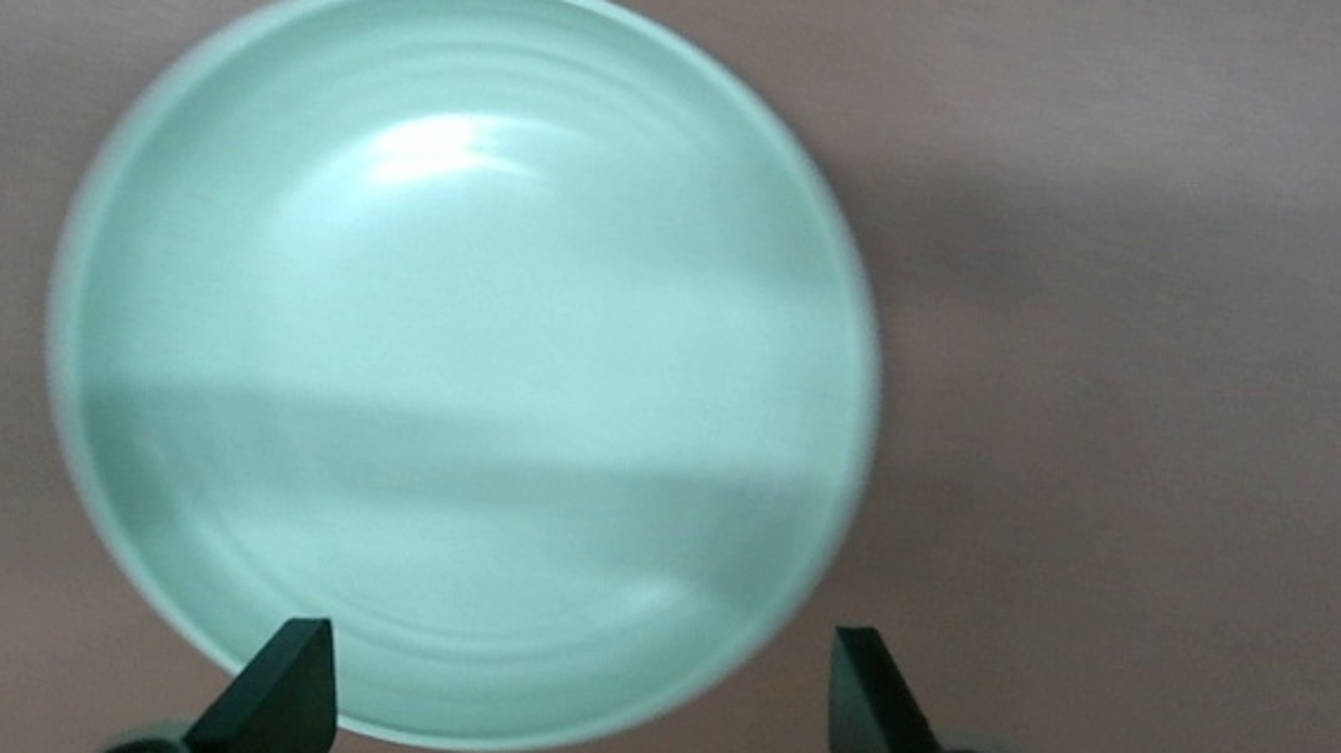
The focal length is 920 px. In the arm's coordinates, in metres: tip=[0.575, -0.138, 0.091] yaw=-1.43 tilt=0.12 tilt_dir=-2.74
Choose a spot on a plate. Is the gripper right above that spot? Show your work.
Plate: pixel (461, 317)
Going straight down, the gripper lands at: (592, 495)
Error right in the image ≈ -0.033 m
Error up in the image ≈ 0.051 m
Image right, in the arm's axes = (cos(yaw), sin(yaw)) = (cos(-1.43), sin(-1.43)) = (0.140, -0.990)
Image up, in the arm's axes = (-sin(yaw), cos(yaw)) = (0.990, 0.140)
Move = error right · image right + error up · image up = -0.033 · (0.140, -0.990) + 0.051 · (0.990, 0.140) = (0.046, 0.040) m
New position = tip + move = (0.575, -0.138) + (0.046, 0.040) = (0.621, -0.098) m
Length of the move = √(0.046² + 0.040²) = 0.061 m
Lined up (within 0.02 m)? 0.061 ≥ 0.02, so no
